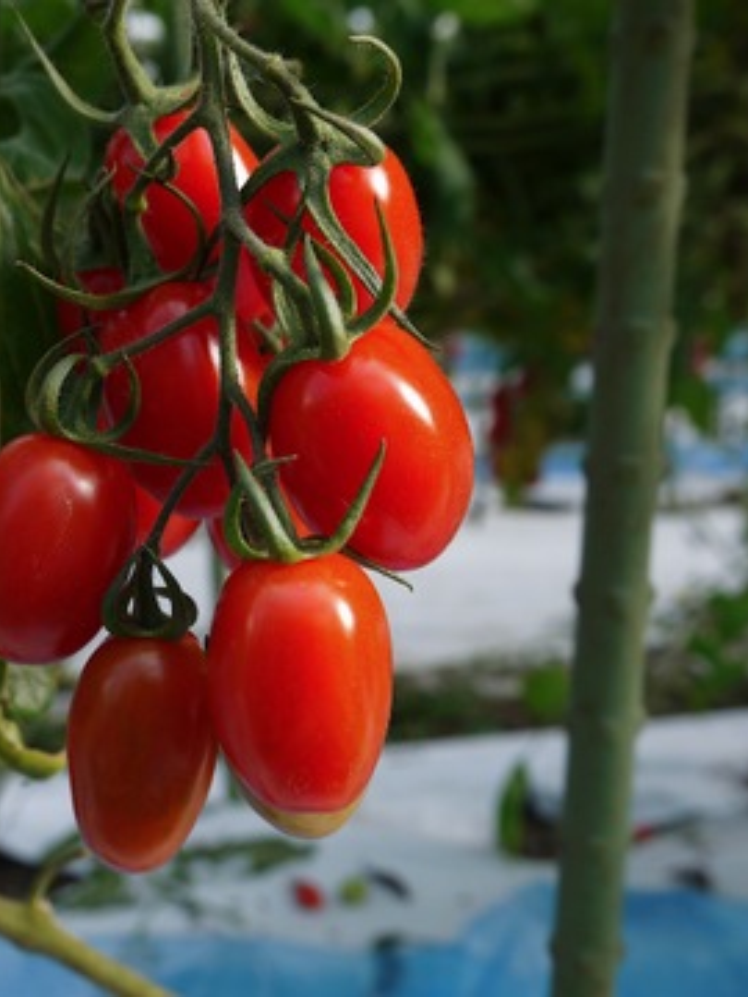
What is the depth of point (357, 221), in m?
0.279
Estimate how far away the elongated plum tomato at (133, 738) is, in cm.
29.7
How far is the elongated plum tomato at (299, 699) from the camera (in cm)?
26.9
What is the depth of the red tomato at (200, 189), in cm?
29.3
